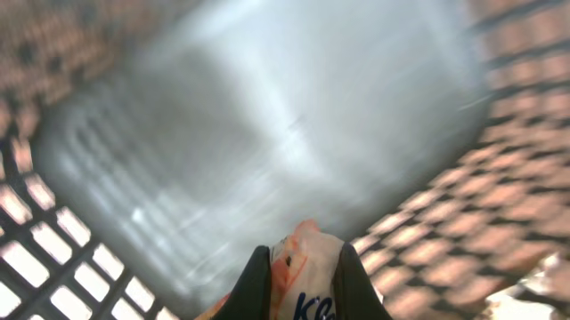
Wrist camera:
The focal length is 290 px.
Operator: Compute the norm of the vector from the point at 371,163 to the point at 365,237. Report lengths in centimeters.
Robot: It comes to 6.7cm.
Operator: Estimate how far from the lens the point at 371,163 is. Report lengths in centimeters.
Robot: It's roughly 26.4cm from the lens.
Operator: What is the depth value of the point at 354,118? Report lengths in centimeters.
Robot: That's 25.7cm.
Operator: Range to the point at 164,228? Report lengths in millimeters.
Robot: It's 243mm away.
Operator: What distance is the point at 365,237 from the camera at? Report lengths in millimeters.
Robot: Close to 256mm.
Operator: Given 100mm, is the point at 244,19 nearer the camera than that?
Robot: no
